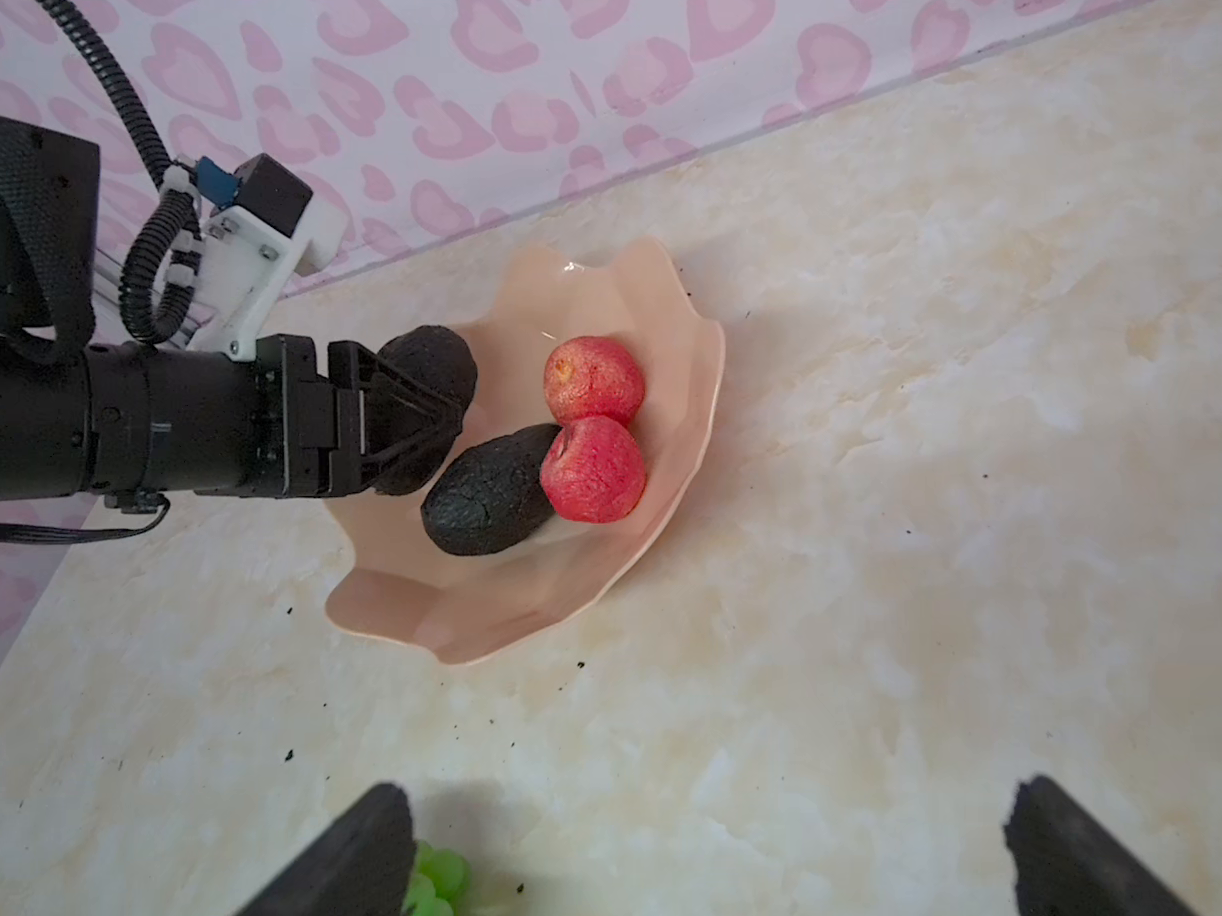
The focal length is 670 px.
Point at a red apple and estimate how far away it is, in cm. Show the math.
Pixel: (593, 464)
Endpoints: (541, 469), (644, 469)
Apparent size = 644 - 541 = 103 px
Real size ≈ 5.2 cm
Distance = focal length * real size / apparent size = 670 * 5.2 / 103 = 33.8 cm
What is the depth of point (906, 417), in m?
0.342
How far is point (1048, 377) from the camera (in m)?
0.323
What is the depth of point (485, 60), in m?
0.528
